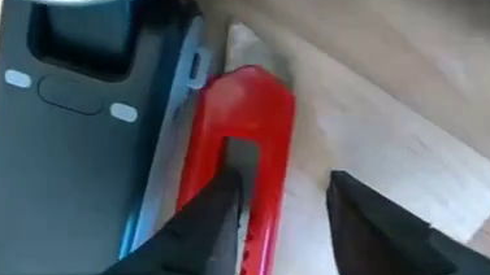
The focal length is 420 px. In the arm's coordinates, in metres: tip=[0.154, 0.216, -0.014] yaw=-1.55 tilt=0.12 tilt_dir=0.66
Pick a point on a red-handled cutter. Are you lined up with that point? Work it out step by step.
Red-handled cutter: pixel (252, 134)
Where the gripper would land: (296, 192)
Gap right in the image ≈ -0.011 m
Gap up in the image ≈ 0.018 m
Image right, in the arm's axes = (cos(yaw), sin(yaw)) = (cos(-1.55), sin(-1.55)) = (0.021, -1.000)
Image up, in the arm's axes = (-sin(yaw), cos(yaw)) = (1.000, 0.021)
Move = gap right × image right + gap up × image up = -0.011 × (0.021, -1.000) + 0.018 × (1.000, 0.021) = (0.018, 0.011) m
Target = tip + move = (0.154, 0.216) + (0.018, 0.011) = (0.172, 0.227) m
Length of the move = √(0.018² + 0.011²) = 0.021 m
Lined up (within 0.02 m)? 0.021 ≥ 0.02, so no
